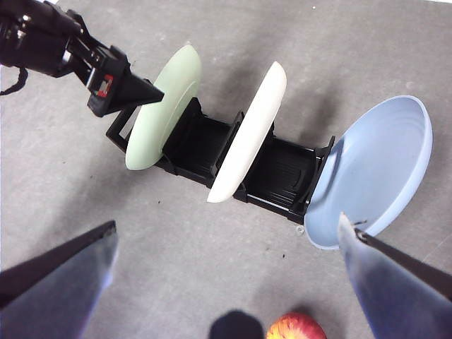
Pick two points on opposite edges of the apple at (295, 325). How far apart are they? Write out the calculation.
True size ≈ 5.3 cm
Edge pixels: (271, 325), (319, 325)
Size in the image = 319 - 271 = 48 px
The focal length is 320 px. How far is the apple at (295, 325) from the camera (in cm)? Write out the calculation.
Distance = focal length * true size / size in the image = 320 * 5.3 / 48 = 35.3 cm
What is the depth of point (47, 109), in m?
0.667
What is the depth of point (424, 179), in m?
0.449
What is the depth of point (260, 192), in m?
0.478
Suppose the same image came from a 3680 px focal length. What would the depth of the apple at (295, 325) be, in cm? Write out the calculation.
Distance = focal length * true size / size in the image = 3680 * 5.3 / 48 = 406.3 cm
